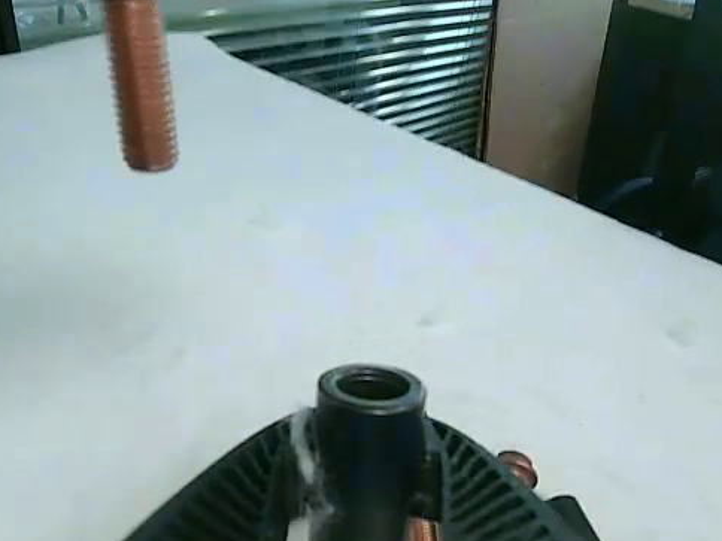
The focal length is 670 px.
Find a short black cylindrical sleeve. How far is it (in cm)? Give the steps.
Position in the image: (372, 465)
Endpoints: (319, 473), (418, 478)
Size in pixels = sqrt((418 - 319)**2 + (478 - 473)**2) = 99 px
Physical size ~ 1.8 cm
Depth = focal length * physical size / size in pixels = 670 * 1.8 / 99 = 12.2 cm
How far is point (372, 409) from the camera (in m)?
0.11
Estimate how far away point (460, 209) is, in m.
0.46
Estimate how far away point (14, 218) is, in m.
0.38
